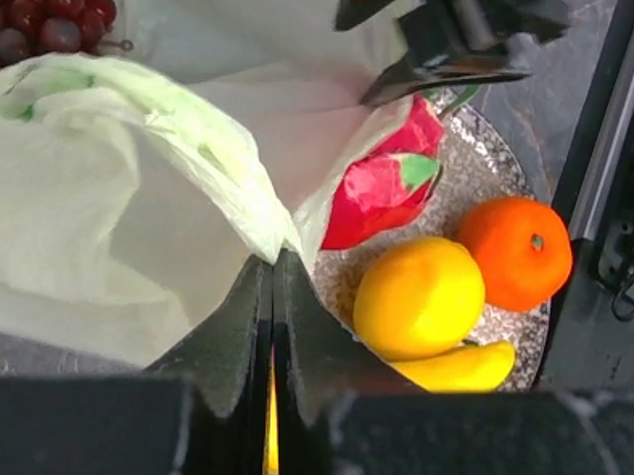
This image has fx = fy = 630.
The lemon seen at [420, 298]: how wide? 7.5 centimetres.
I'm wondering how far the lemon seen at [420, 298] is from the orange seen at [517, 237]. 8.5 centimetres.
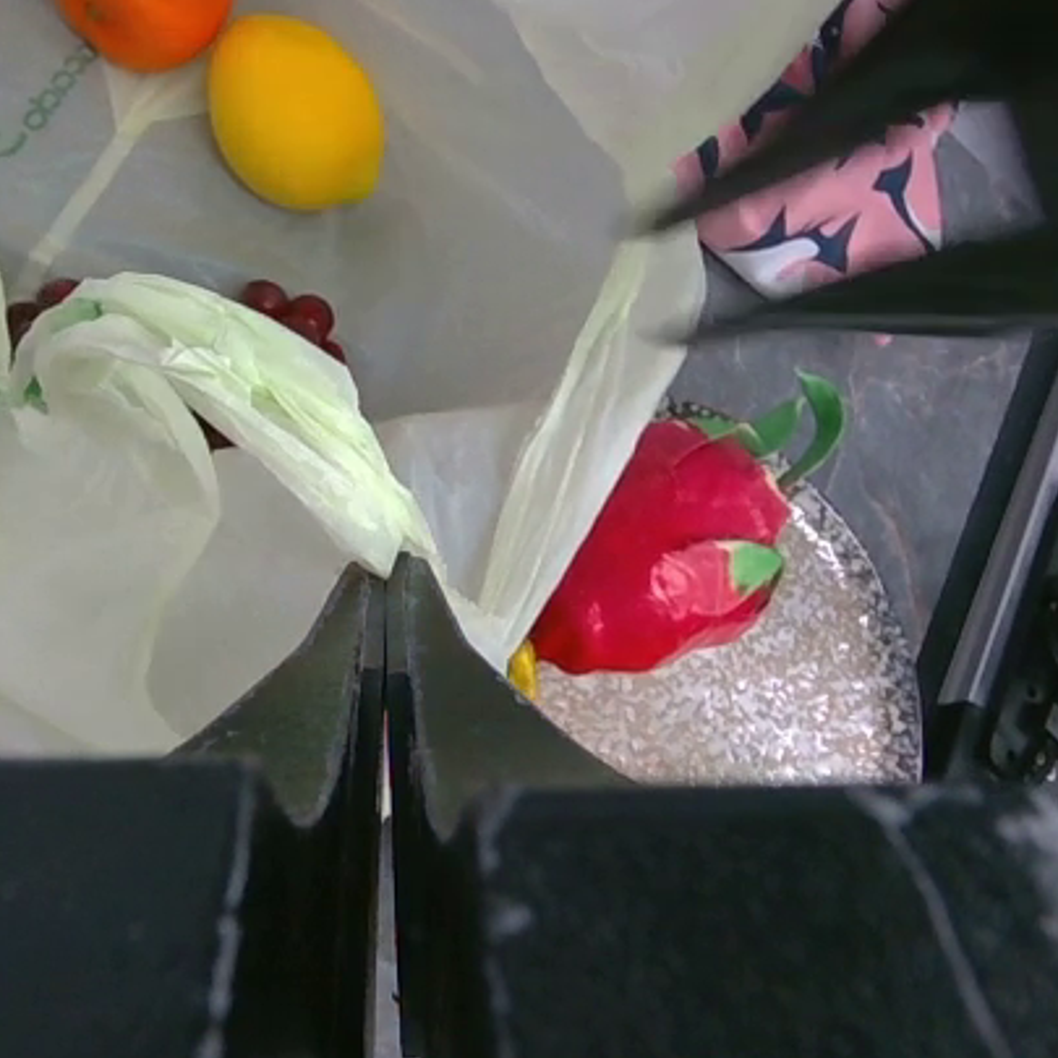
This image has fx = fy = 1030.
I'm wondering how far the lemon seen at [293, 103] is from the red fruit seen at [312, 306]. 8.5 centimetres.
